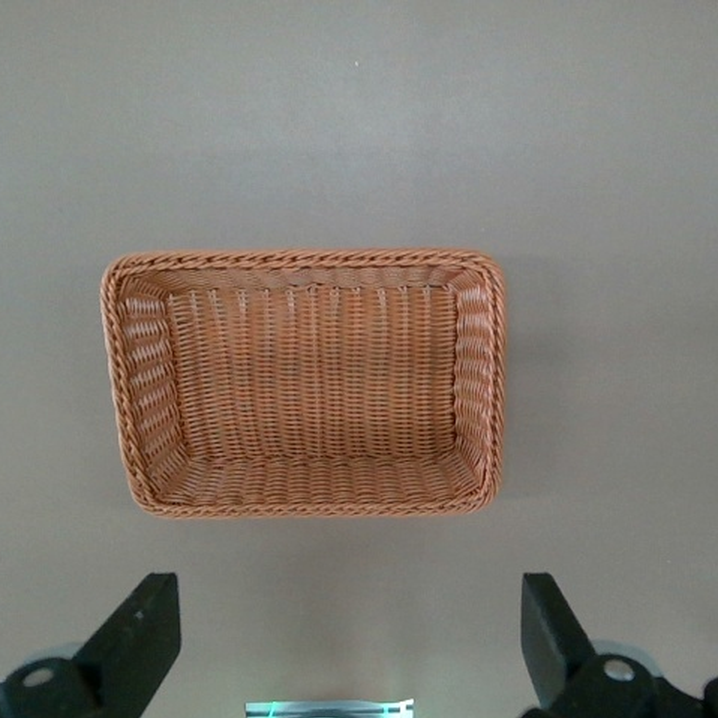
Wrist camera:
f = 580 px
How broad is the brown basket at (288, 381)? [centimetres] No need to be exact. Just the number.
24
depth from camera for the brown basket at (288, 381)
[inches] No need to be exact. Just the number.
22
